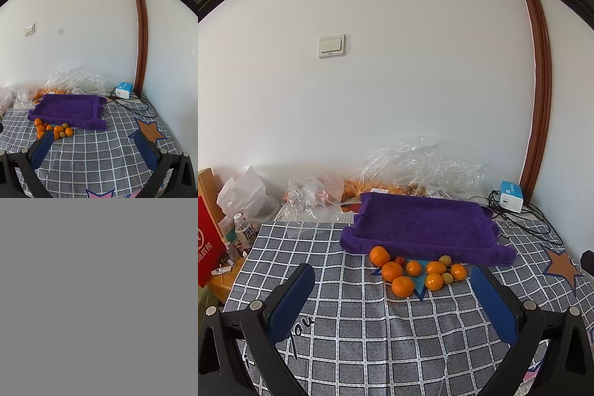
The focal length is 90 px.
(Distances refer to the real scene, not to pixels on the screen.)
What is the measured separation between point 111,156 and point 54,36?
2.391 ft

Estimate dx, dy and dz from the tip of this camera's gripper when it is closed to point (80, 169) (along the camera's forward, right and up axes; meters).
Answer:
(0.101, -0.049, -0.175)

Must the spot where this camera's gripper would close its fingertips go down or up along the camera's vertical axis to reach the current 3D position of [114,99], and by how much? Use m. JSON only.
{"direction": "up", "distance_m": 0.038}

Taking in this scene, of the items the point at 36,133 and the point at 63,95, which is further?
the point at 63,95

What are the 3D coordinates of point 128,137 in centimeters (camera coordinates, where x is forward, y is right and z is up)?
(33.3, 11.7, -14.7)

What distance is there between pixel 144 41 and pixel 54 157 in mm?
810

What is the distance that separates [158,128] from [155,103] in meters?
0.22

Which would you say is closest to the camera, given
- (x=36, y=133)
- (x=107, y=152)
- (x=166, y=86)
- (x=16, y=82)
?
(x=107, y=152)

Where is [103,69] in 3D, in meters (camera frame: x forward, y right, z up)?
(0.646, 0.034, 0.208)

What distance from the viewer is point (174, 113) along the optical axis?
0.36m

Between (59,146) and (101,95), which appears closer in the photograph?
(59,146)

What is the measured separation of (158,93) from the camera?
1.613ft

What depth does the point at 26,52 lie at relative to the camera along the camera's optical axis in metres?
0.48

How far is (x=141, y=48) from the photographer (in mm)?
551

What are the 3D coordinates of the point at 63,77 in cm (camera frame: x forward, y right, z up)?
(59.5, -23.8, 14.9)

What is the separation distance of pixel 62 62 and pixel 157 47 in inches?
24.90

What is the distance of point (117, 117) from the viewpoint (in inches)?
17.03

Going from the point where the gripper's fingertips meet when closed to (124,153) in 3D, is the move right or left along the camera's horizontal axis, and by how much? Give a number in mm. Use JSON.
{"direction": "right", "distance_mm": 92}

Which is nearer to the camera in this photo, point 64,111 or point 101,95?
point 64,111

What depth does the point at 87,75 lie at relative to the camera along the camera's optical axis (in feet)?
1.90

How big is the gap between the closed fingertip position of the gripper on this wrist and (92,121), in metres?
0.24

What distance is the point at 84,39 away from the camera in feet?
1.72

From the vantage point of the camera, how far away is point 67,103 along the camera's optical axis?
0.52 m

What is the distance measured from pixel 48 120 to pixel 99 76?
374 mm

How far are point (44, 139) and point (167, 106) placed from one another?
0.55m

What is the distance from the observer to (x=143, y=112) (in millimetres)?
469

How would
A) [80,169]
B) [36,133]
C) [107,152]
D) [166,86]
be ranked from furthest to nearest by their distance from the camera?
[166,86] → [36,133] → [107,152] → [80,169]
